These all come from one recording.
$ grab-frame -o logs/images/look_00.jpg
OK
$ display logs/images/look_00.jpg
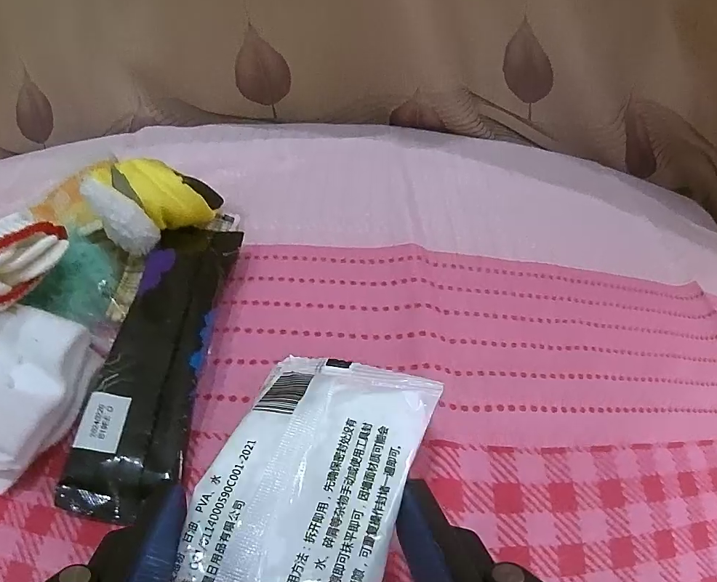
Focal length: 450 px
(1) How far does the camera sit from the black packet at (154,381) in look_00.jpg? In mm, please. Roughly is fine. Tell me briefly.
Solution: About 162mm from the camera.
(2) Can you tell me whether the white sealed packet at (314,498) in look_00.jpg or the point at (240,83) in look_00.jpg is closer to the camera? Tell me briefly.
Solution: Closer: the white sealed packet at (314,498) in look_00.jpg
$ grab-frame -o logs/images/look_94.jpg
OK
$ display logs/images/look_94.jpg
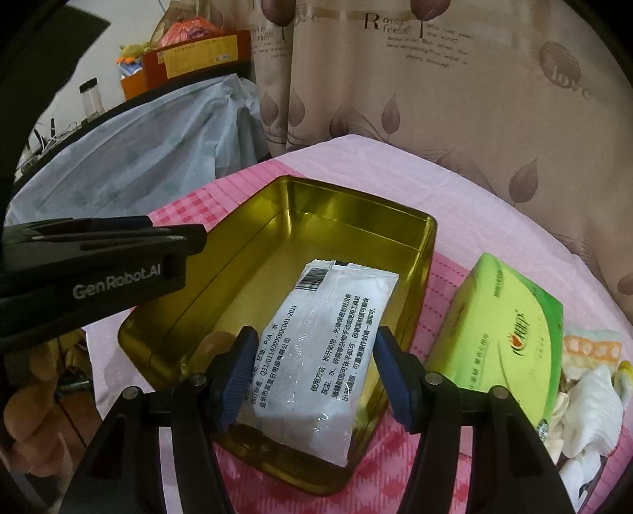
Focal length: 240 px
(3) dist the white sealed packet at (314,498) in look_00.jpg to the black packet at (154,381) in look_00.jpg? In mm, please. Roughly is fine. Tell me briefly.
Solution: Somewhere around 92mm.
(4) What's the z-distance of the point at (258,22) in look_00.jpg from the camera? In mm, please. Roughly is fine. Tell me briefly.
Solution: Depth: 336mm.
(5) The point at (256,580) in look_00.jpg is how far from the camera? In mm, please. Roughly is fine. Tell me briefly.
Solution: Depth: 88mm.
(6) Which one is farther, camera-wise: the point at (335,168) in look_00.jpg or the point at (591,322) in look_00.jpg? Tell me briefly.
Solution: The point at (335,168) in look_00.jpg lies farther out.
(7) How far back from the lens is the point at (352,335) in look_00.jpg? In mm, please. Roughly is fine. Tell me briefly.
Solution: 211mm, roughly.
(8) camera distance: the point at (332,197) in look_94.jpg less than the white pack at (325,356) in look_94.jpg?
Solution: No.
